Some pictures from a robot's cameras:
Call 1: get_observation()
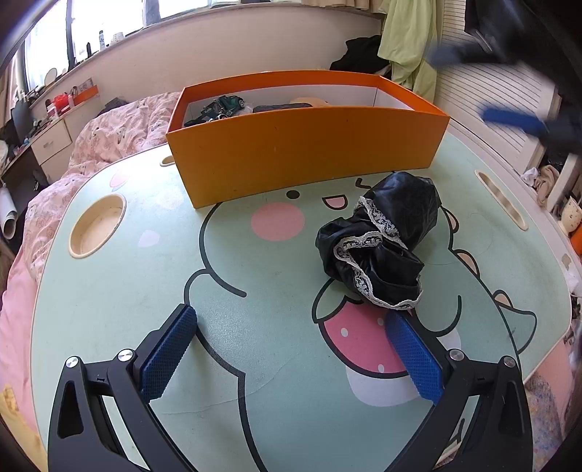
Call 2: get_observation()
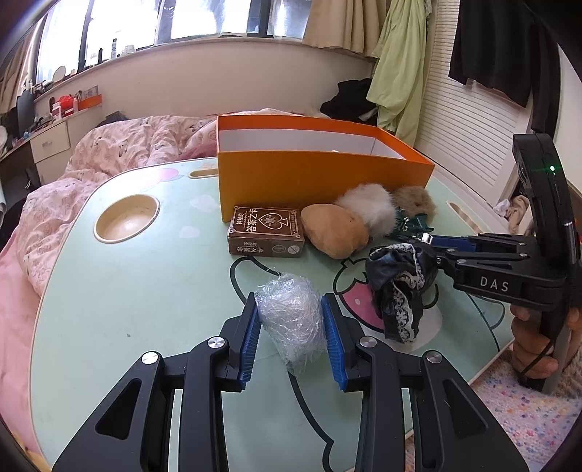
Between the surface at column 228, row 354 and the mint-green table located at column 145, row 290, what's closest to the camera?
surface at column 228, row 354
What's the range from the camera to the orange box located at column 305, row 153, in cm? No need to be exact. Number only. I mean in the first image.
15
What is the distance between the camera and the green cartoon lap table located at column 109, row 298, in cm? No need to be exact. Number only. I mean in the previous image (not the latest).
12
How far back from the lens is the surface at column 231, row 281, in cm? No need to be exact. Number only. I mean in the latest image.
15
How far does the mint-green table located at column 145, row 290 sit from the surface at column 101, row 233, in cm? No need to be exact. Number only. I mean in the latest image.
10
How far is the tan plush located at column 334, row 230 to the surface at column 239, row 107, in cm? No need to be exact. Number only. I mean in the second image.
136
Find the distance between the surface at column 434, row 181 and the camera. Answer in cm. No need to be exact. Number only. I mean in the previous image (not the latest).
19
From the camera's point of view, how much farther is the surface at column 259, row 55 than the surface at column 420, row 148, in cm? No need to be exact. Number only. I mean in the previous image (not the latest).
77
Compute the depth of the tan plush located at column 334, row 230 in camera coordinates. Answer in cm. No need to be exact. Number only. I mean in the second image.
16
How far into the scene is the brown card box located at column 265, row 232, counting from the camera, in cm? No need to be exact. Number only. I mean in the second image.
16
